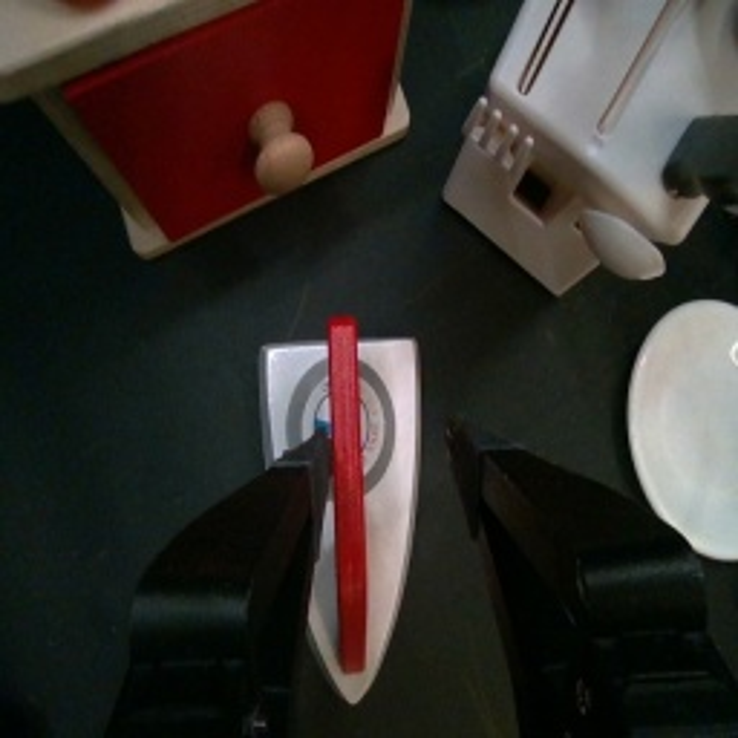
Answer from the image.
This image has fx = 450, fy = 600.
Input: How far does the camera sit from the surface at (110, 283) in cm? Digits only.
Output: 25.3
Input: Compute the norm of the vector from the surface at (18, 304) to the surface at (47, 684). (in cm) Digits only.
Output: 15.1
Input: Please report the distance between the lens and the surface at (413, 684). (in cm) Digits only.
Output: 24.0
Input: Straight-line distance, the surface at (110, 283) to the surface at (390, 159) in cm? Digits only.
Output: 17.1
